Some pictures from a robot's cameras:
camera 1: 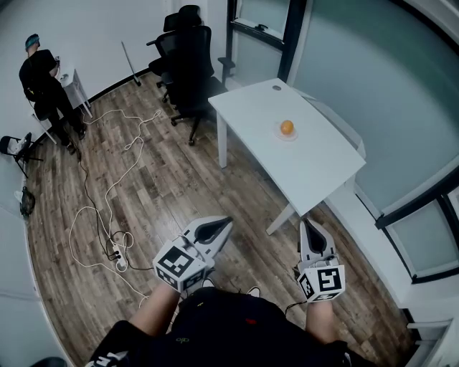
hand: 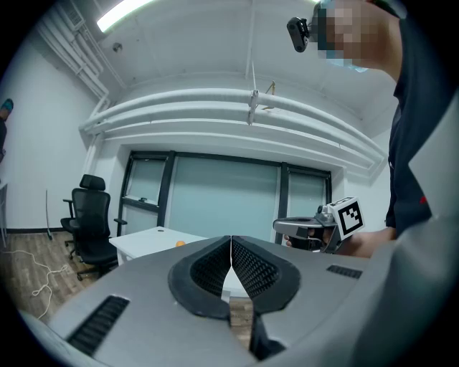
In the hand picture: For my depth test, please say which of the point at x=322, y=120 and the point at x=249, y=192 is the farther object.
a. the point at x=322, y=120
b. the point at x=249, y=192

b

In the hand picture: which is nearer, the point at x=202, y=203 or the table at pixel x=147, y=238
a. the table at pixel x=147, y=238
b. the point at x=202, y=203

a

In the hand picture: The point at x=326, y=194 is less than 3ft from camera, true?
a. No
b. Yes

a

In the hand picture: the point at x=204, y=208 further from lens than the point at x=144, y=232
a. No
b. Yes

b

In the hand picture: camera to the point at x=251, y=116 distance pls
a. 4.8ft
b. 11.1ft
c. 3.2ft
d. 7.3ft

c

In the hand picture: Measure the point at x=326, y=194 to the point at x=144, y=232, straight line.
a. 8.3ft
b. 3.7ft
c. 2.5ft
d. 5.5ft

a

